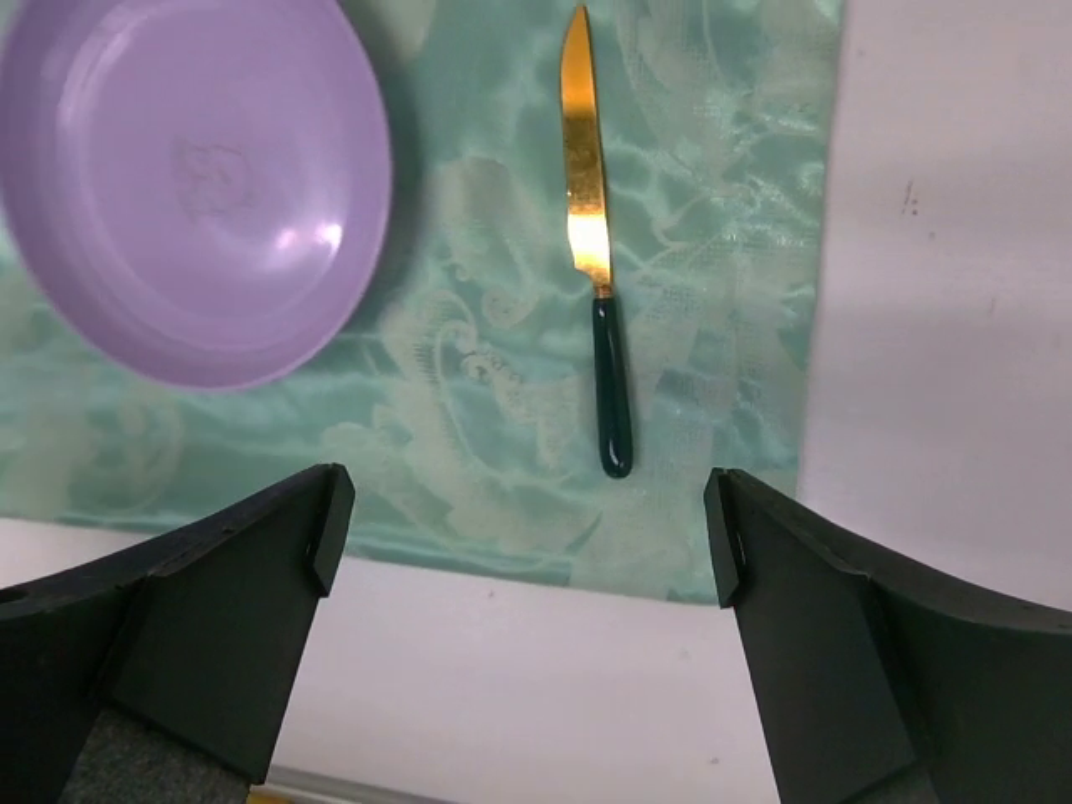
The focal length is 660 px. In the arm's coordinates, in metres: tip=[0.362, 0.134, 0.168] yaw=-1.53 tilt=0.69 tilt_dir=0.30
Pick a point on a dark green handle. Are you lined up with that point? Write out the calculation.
Dark green handle: pixel (612, 384)
Spot straight below the gripper: (607, 374)
Error right in the image ≈ 0.002 m
Error up in the image ≈ -0.004 m
Image right, in the arm's axes = (cos(yaw), sin(yaw)) = (cos(-1.53), sin(-1.53)) = (0.041, -0.999)
Image up, in the arm's axes = (-sin(yaw), cos(yaw)) = (0.999, 0.041)
Move = error right * image right + error up * image up = 0.002 * (0.041, -0.999) + (-0.004) * (0.999, 0.041) = (-0.004, -0.002) m
Target = tip + move = (0.362, 0.134) + (-0.004, -0.002) = (0.358, 0.132) m
Distance to move = sqrt((-0.004)^2 + (-0.002)^2) = 0.004 m
Lined up (within 0.02 m)? 0.004 < 0.02, so yes
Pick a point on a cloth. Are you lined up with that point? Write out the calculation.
Cloth: pixel (453, 401)
Spot straight below the gripper: (607, 374)
Error right in the image ≈ -0.074 m
Error up in the image ≈ -0.016 m
Image right, in the arm's axes = (cos(yaw), sin(yaw)) = (cos(-1.53), sin(-1.53)) = (0.041, -0.999)
Image up, in the arm's axes = (-sin(yaw), cos(yaw)) = (0.999, 0.041)
Move = error right * image right + error up * image up = -0.074 * (0.041, -0.999) + (-0.016) * (0.999, 0.041) = (-0.019, 0.073) m
Target = tip + move = (0.362, 0.134) + (-0.019, 0.073) = (0.343, 0.207) m
Distance to move = sqrt((-0.019)^2 + 0.073^2) = 0.075 m
Lined up (within 0.02 m)? 0.075 >= 0.02, so no
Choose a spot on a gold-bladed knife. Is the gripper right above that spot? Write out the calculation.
Gold-bladed knife: pixel (587, 225)
Spot straight below the gripper: (607, 374)
Error right in the image ≈ -0.010 m
Error up in the image ≈ 0.063 m
Image right, in the arm's axes = (cos(yaw), sin(yaw)) = (cos(-1.53), sin(-1.53)) = (0.041, -0.999)
Image up, in the arm's axes = (-sin(yaw), cos(yaw)) = (0.999, 0.041)
Move = error right * image right + error up * image up = -0.010 * (0.041, -0.999) + 0.063 * (0.999, 0.041) = (0.063, 0.013) m
Target = tip + move = (0.362, 0.134) + (0.063, 0.013) = (0.425, 0.147) m
Distance to move = sqrt(0.063^2 + 0.013^2) = 0.064 m
Lined up (within 0.02 m)? 0.064 >= 0.02, so no
